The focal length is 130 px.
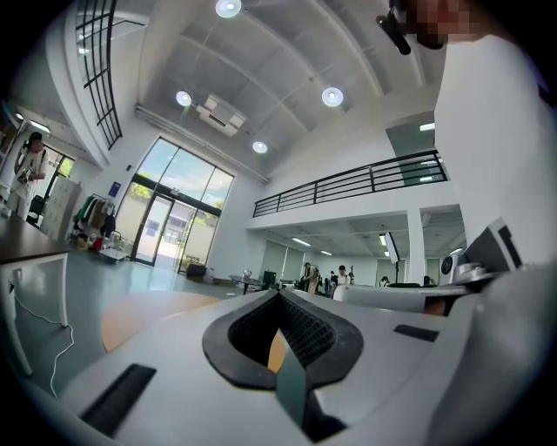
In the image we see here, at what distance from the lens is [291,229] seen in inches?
190.87

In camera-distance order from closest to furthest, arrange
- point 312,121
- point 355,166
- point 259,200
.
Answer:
point 355,166 < point 312,121 < point 259,200

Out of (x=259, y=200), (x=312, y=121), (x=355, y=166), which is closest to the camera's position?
(x=355, y=166)

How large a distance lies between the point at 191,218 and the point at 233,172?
2.501m

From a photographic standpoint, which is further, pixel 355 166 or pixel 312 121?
pixel 312 121

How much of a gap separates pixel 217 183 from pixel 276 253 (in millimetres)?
4072

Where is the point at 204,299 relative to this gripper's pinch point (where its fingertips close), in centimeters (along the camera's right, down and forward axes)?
(-58.7, 53.1, 78.9)

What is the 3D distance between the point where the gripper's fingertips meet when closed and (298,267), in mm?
7047

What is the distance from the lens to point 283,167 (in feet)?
15.836

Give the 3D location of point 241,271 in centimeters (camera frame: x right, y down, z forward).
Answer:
(-141.3, 178.0, 495.7)

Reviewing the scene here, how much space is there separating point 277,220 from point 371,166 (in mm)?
2865

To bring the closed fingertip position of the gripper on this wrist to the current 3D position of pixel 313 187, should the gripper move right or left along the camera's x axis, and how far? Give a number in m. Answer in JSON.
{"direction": "right", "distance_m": 1.041}

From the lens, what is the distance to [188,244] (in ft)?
13.051

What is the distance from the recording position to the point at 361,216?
231.1 cm

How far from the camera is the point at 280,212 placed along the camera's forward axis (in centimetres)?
401.3

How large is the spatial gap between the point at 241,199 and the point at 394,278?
25.172 ft

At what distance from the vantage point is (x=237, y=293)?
3.631 m

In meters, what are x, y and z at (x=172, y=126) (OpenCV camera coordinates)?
(-3.465, -3.311, 3.040)

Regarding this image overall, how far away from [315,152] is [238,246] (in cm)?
437.9

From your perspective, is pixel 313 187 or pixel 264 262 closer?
pixel 313 187

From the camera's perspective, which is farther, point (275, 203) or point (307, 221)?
point (275, 203)

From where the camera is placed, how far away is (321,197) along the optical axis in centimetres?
328.4

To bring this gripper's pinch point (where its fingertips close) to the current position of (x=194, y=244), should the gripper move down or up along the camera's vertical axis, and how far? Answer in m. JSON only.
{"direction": "down", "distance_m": 0.570}

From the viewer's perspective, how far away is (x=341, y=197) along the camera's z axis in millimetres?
2872

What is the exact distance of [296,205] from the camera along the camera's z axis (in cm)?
392.2

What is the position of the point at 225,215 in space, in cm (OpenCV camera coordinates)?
(-194.0, -40.7, 476.5)

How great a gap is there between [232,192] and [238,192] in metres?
0.244
